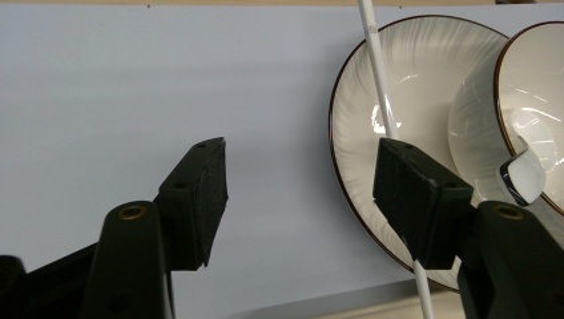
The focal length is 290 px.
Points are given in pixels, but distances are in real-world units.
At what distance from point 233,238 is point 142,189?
0.199 ft

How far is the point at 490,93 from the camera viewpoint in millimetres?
137

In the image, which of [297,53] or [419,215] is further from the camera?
[297,53]

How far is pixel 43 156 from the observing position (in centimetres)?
16.2

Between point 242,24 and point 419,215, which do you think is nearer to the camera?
point 419,215

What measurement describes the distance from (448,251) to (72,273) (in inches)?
3.64

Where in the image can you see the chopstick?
(382, 93)

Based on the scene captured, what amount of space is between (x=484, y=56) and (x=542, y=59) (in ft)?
0.16

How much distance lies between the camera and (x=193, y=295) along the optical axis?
0.16 metres

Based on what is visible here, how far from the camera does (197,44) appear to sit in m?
0.20

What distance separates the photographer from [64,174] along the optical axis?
0.16 metres

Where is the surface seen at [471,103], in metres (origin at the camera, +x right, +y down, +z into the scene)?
(0.099, -0.030, 0.150)

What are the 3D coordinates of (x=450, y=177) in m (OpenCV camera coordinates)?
(0.046, 0.005, 0.078)

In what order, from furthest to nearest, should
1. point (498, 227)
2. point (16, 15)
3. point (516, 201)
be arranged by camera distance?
point (16, 15)
point (516, 201)
point (498, 227)

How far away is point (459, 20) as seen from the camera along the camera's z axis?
202mm

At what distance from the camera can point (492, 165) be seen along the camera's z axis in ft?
0.45

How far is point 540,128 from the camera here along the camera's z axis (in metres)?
0.18

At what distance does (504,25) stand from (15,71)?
35.8cm
